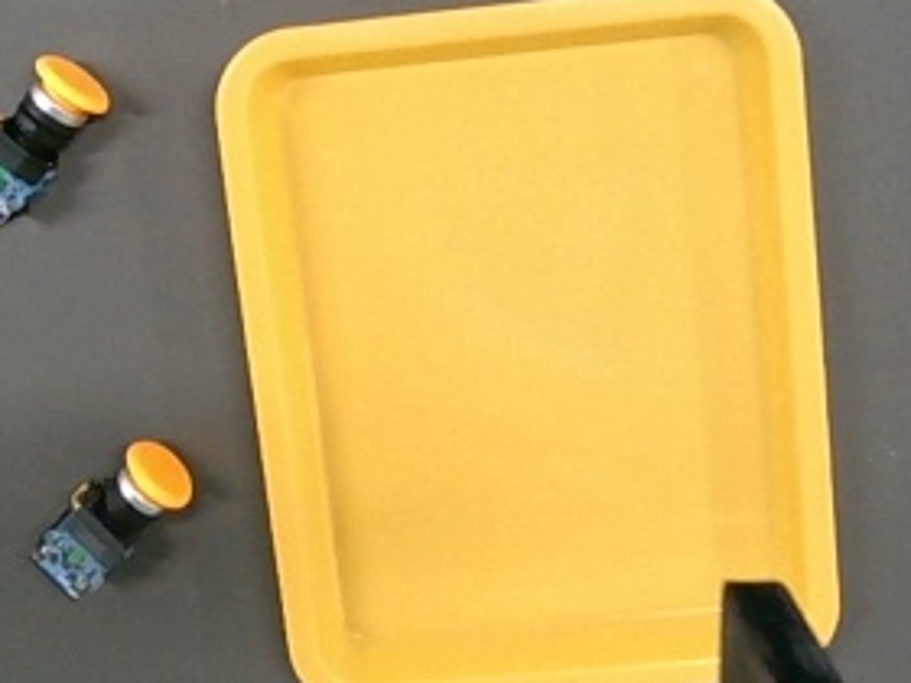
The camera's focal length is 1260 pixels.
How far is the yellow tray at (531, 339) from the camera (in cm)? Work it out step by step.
Real size ≈ 26.8 cm
Opposite edges: (252, 381), (821, 323)
Size in pixels = √((821 - 252)² + (381 - 323)²) = 572 px
Depth = focal length · real size / size in pixels = 1260 · 26.8 / 572 = 59.0 cm
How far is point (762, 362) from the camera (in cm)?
60.8
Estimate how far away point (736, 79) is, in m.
0.590
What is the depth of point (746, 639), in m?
0.135
